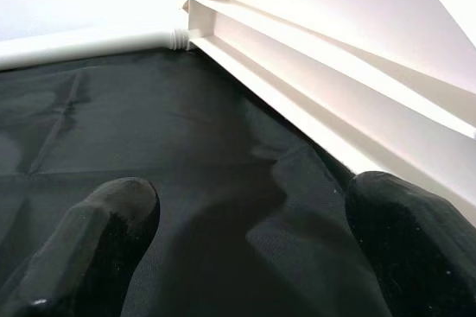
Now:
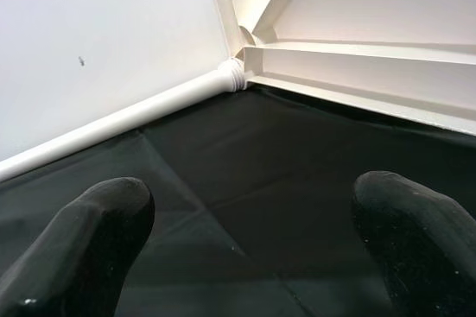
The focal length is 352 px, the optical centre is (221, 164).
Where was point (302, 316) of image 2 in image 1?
hidden
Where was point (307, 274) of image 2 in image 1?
hidden
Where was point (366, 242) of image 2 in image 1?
on the gripper
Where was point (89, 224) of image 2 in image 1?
on the gripper
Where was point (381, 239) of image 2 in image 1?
on the gripper
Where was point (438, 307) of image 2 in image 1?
on the gripper
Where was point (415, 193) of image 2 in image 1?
on the gripper
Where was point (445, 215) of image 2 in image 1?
on the gripper
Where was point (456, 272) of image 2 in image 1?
on the gripper
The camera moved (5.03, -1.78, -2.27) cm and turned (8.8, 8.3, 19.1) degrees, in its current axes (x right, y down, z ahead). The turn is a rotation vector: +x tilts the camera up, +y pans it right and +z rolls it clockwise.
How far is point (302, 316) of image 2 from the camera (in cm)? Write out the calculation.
Same point in image 1: hidden, so can't triangulate
Depth ≈ 19.4 cm
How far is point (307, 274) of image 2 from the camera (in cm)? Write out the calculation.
Same point in image 1: hidden, so can't triangulate
Depth ≈ 22.1 cm
